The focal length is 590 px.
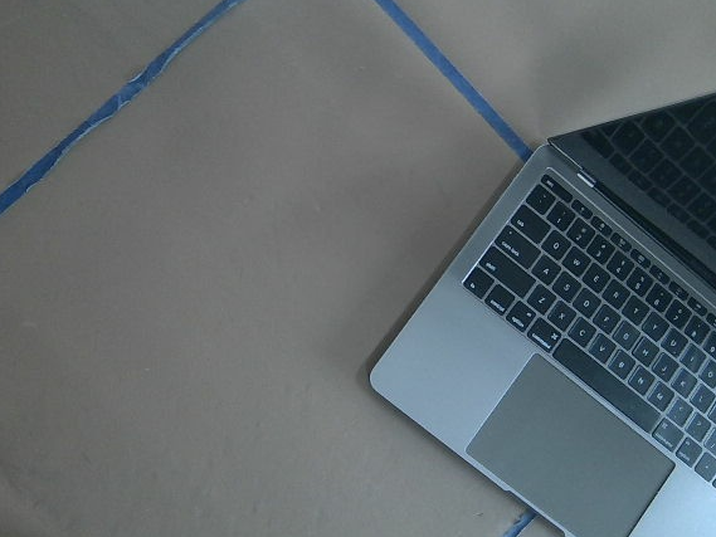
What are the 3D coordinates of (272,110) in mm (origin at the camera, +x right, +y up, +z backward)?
(-58, 107, -393)

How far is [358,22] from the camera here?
0.405 metres

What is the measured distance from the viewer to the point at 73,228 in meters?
0.369

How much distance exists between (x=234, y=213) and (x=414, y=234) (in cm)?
12.4

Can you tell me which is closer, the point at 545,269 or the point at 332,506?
the point at 332,506

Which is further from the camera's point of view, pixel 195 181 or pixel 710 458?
pixel 710 458

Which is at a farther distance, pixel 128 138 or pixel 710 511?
pixel 710 511

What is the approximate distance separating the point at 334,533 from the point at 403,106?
0.295 metres

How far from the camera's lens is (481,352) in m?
0.410

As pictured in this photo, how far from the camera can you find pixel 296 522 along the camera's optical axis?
38.9 cm

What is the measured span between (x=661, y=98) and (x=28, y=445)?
50.2 centimetres

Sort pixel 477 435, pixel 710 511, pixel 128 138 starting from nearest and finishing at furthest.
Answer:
pixel 128 138 → pixel 477 435 → pixel 710 511

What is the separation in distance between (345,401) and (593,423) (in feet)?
0.589

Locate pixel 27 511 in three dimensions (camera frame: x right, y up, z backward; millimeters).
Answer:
(-207, -152, -361)

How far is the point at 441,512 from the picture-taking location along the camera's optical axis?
40.5 centimetres

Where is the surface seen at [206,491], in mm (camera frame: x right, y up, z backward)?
(-98, -145, -380)

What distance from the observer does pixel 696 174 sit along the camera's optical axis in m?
0.322

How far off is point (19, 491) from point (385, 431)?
0.771 ft

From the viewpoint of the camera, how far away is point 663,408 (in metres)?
0.432

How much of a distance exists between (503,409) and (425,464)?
0.066m

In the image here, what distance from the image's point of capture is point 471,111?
417mm

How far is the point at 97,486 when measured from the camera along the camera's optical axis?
36.8cm

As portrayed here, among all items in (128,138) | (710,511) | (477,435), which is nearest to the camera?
(128,138)
